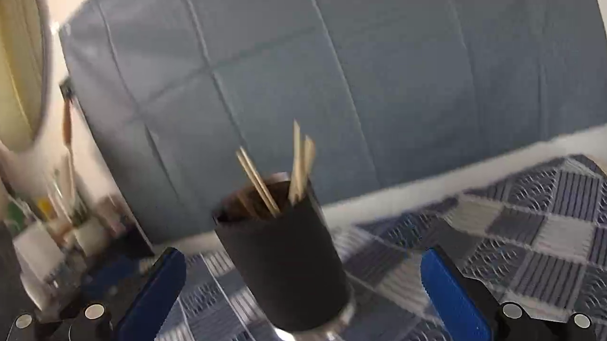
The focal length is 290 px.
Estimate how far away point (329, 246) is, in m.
0.283
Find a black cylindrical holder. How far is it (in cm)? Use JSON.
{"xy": [285, 255], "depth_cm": 25.0}
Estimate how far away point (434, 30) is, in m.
0.383
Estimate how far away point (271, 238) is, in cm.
24.3
